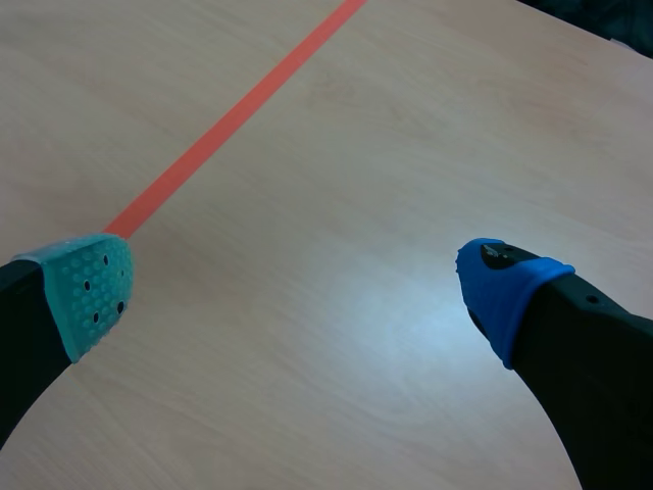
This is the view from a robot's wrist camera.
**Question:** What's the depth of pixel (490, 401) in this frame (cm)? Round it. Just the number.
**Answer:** 28

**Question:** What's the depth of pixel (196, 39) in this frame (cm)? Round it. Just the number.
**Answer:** 41

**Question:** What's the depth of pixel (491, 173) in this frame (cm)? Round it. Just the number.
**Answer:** 38

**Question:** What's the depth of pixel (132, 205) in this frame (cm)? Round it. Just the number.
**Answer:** 32

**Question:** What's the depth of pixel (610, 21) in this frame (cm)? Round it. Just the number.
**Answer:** 64

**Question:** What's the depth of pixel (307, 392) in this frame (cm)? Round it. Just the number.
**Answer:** 27

